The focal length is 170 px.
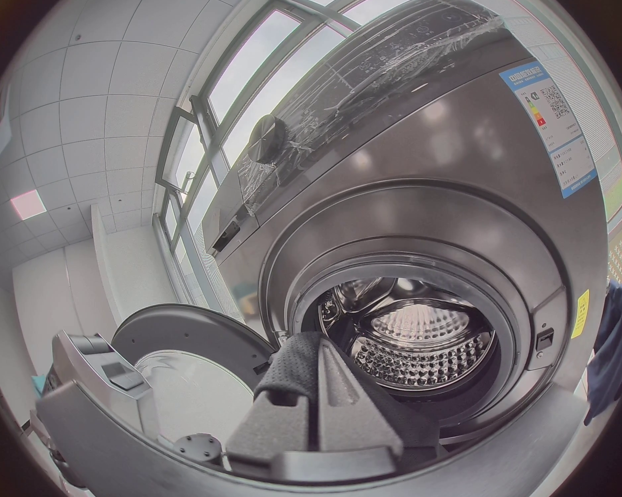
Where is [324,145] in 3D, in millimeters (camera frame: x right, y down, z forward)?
(13, -99, 151)

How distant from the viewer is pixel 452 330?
14.51 inches

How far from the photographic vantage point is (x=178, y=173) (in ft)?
7.081

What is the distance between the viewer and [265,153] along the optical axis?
0.180 meters

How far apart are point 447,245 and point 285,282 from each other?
0.686 ft

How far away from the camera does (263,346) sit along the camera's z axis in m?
0.285

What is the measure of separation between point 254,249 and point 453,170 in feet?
0.858

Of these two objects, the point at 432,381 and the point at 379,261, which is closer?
the point at 379,261

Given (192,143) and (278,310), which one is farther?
(192,143)

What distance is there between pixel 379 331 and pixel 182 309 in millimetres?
545

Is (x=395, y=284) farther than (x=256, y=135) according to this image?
Yes

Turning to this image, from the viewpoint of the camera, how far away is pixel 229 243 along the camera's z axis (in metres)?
0.303

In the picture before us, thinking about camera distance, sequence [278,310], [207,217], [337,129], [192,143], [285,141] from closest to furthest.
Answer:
[337,129]
[285,141]
[278,310]
[207,217]
[192,143]

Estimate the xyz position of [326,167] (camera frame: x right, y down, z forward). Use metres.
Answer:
(0.015, -0.079, 0.159)

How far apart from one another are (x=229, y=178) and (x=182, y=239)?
2863 millimetres

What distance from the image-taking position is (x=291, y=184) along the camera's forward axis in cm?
18.6

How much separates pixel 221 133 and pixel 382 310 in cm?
193.0

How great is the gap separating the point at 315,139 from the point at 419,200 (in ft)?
0.366

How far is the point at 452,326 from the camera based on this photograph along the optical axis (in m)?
0.370

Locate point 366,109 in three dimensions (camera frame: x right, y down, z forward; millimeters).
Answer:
(48, -119, 120)

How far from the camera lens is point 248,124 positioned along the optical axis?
1225 millimetres

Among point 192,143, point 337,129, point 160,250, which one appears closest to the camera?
point 337,129

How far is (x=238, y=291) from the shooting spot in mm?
337
